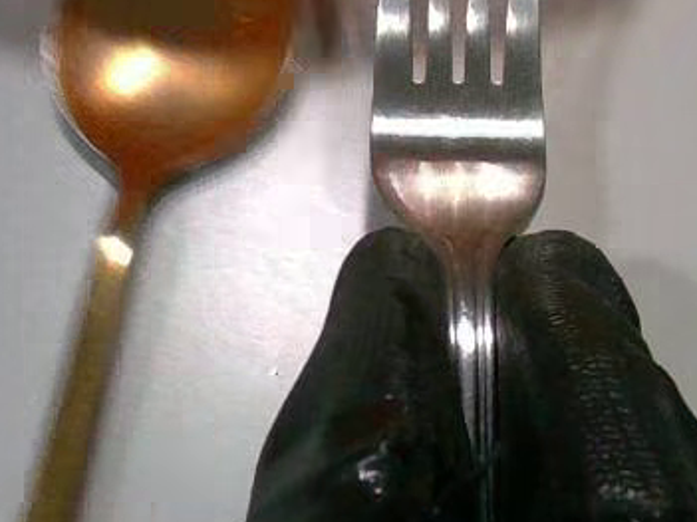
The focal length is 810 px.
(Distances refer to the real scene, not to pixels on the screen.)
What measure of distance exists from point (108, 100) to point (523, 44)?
0.199 feet

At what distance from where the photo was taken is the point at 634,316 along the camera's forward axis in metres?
0.083

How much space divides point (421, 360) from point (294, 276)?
0.153 ft

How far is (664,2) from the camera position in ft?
0.419

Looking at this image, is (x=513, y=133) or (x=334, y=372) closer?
(x=334, y=372)

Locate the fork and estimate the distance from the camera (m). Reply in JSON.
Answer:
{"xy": [459, 147], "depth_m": 0.105}

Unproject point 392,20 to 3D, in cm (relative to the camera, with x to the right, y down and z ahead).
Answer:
(0.6, -3.3, 10.9)

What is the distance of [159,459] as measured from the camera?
10.6 cm

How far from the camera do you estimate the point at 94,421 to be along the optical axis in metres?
0.108

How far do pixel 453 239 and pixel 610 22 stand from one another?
0.052m

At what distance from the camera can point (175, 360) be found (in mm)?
111

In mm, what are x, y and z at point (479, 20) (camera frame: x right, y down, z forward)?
(18, -33, 109)

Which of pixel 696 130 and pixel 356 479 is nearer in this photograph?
pixel 356 479

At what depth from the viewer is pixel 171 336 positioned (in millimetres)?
112

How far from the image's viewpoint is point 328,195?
0.119m

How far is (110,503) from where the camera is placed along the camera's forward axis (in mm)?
104
